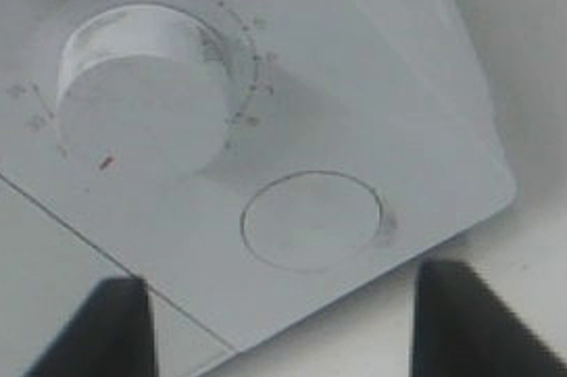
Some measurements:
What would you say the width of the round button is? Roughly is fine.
about 36 millimeters
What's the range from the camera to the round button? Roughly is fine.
about 260 millimeters
